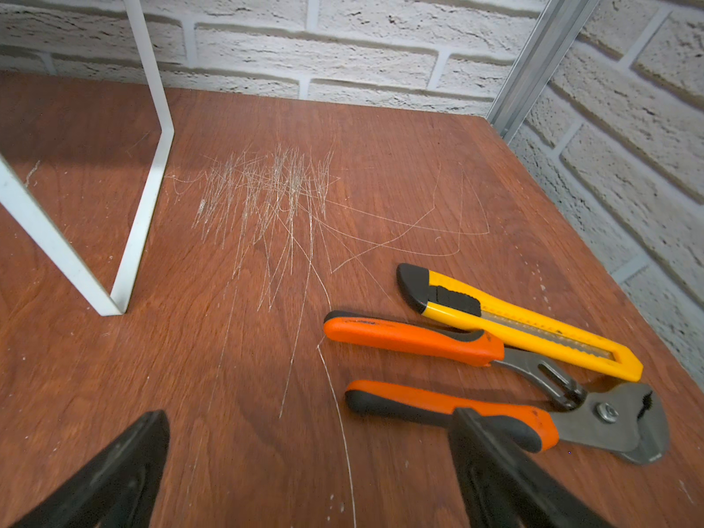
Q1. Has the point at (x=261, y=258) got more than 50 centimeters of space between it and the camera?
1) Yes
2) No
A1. 2

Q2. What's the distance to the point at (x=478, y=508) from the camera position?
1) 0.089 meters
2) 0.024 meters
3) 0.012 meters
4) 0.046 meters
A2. 1

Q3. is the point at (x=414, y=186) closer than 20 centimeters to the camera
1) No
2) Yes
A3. 1

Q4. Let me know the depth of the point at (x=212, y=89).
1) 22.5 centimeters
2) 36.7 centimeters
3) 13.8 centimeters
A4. 2

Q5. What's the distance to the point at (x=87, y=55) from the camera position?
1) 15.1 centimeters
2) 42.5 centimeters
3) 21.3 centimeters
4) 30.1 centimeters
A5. 4

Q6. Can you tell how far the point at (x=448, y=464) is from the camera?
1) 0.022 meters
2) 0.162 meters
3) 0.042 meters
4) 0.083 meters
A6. 2

